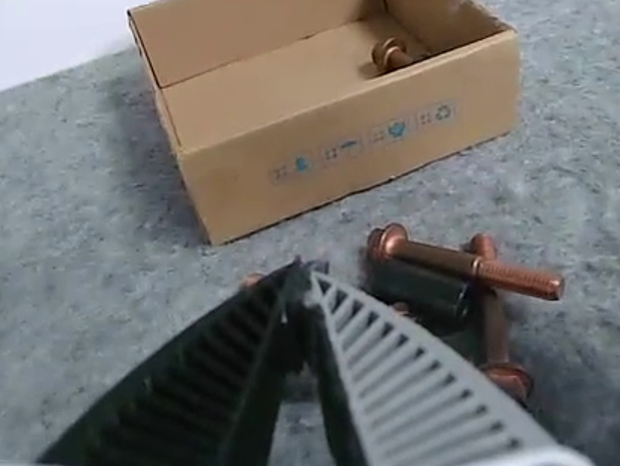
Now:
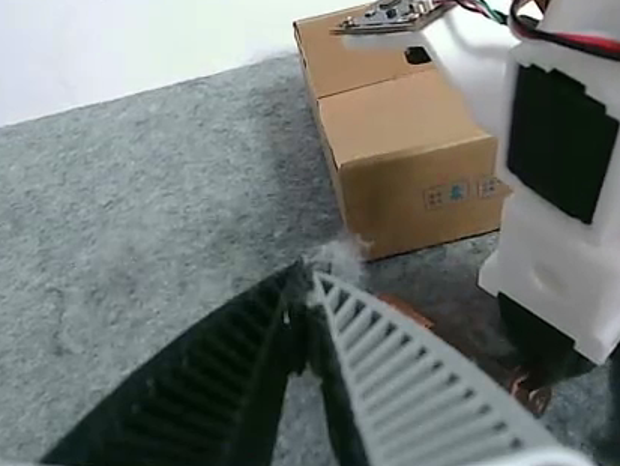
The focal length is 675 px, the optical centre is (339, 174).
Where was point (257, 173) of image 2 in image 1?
[125, 165]
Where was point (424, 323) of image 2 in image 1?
hidden
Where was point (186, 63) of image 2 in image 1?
[44, 57]
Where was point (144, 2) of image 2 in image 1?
out of view
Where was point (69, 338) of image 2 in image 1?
out of view
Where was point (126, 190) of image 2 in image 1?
out of view
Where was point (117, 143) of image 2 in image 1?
out of view
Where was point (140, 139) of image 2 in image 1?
out of view
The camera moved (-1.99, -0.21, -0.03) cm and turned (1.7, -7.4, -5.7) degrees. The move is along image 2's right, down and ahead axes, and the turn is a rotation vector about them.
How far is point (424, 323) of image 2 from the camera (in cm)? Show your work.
Match in image 1: hidden, so can't triangulate
Depth by eye ≈ 25.1 cm
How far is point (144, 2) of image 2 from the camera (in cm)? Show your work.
Match in image 1: out of view, so can't triangulate
Depth by eye ≈ 43.2 cm
